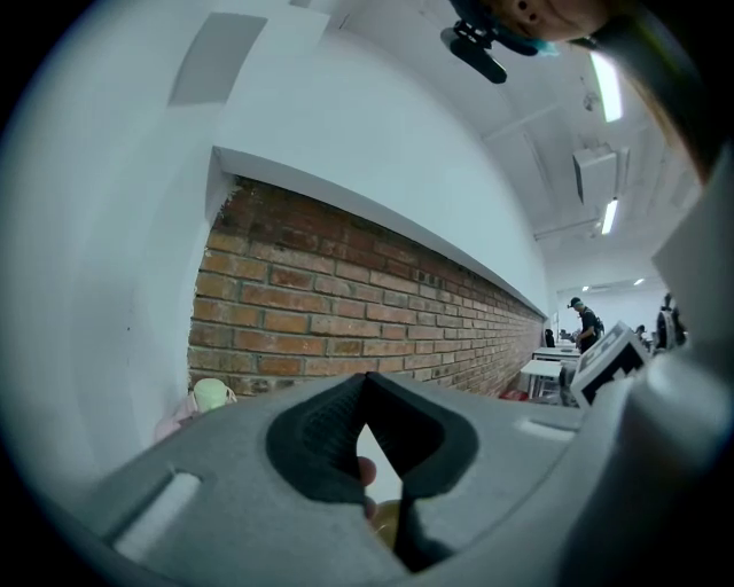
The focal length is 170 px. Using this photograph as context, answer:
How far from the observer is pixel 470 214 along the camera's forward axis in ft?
2.38

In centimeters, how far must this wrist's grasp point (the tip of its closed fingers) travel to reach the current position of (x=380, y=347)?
47.5

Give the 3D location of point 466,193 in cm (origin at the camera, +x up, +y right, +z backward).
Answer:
(49.1, 50.3, -73.6)

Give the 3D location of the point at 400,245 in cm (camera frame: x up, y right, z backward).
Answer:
(17.3, 13.3, -65.5)

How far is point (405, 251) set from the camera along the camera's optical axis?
0.67 meters

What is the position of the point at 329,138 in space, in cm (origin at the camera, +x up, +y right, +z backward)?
(40.1, -9.7, -36.3)

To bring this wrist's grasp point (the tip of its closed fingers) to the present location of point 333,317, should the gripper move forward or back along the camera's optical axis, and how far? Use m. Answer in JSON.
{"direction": "forward", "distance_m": 0.378}

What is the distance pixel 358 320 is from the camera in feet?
1.74

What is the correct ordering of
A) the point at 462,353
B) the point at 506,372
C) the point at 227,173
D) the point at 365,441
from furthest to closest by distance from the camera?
the point at 506,372 → the point at 462,353 → the point at 365,441 → the point at 227,173

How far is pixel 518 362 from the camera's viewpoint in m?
1.53

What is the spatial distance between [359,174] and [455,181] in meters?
0.57

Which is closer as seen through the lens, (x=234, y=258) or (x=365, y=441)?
(x=234, y=258)

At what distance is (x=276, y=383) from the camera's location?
385mm

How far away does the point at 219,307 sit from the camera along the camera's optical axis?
0.34m

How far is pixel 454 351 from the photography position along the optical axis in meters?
0.79

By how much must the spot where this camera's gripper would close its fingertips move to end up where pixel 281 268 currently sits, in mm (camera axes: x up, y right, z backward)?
(110, -231, -317)

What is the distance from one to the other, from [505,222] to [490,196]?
0.914 feet

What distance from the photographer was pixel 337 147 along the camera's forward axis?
37.4 centimetres

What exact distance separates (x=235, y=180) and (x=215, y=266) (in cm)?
24.9

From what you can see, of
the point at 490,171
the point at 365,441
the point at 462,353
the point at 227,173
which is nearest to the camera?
the point at 227,173

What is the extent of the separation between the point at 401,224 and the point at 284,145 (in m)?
0.39

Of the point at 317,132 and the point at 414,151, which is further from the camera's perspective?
the point at 414,151

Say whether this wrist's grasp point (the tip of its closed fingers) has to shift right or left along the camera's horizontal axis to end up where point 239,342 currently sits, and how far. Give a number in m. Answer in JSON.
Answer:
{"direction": "left", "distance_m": 0.315}

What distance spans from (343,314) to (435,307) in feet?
1.43

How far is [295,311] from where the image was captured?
0.44 metres

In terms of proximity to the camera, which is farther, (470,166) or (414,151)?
(470,166)

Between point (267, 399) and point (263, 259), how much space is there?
0.42 meters
